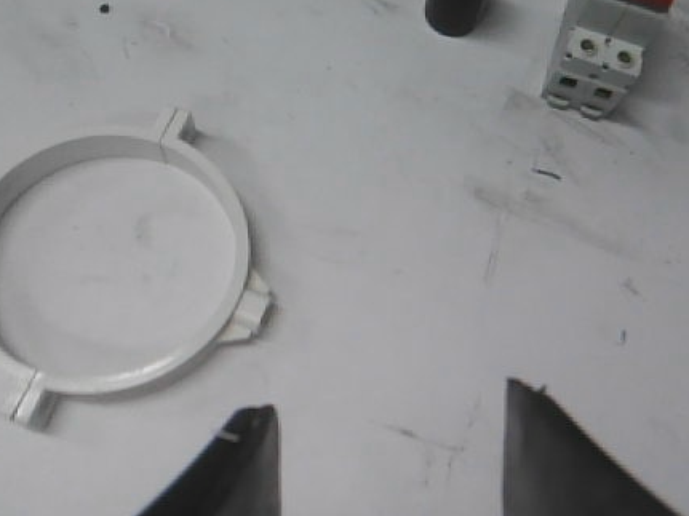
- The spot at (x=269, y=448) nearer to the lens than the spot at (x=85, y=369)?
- Yes
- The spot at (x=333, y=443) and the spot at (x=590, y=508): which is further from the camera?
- The spot at (x=333, y=443)
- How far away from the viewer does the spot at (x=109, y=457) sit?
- 32.9 cm
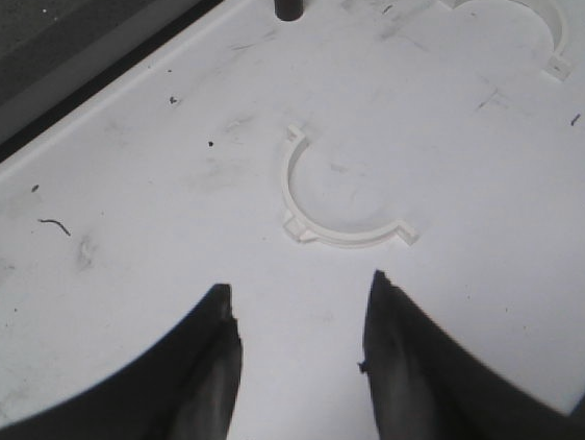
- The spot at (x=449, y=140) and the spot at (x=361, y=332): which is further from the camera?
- The spot at (x=449, y=140)
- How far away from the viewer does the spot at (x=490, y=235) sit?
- 41.9 cm
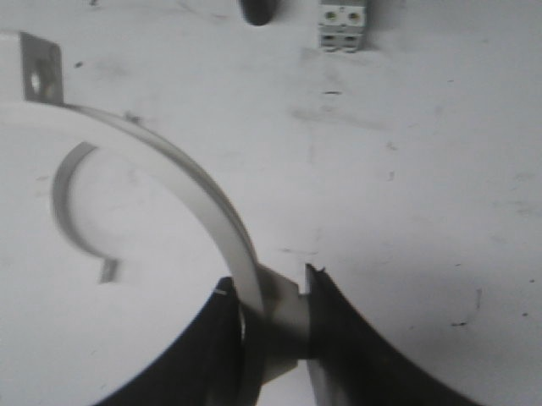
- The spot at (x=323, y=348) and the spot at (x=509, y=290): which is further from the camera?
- The spot at (x=509, y=290)
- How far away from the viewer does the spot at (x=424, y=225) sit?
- 34.3 cm
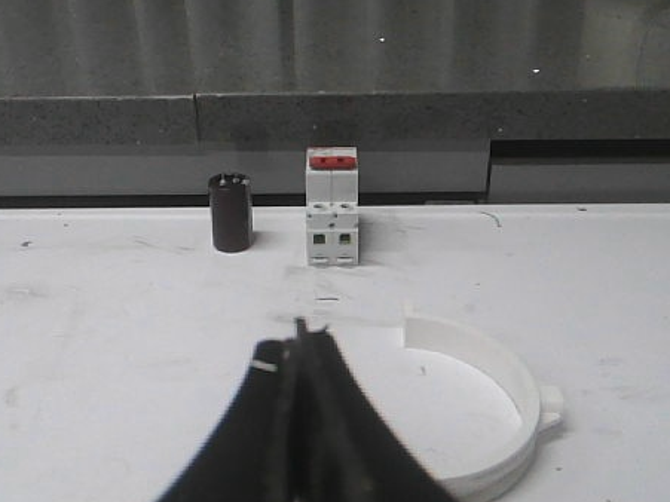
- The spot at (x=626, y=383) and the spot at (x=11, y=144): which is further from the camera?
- The spot at (x=11, y=144)
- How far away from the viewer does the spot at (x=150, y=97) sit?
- 54.2 cm
